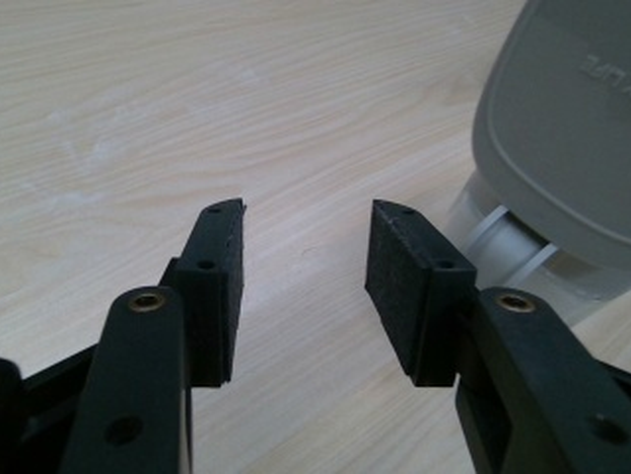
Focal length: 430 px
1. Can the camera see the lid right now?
Yes.
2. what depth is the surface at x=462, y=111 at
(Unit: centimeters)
36.1 cm.
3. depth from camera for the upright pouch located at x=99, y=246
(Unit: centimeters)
Not in the image.
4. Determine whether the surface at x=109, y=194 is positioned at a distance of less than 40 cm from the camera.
Yes.
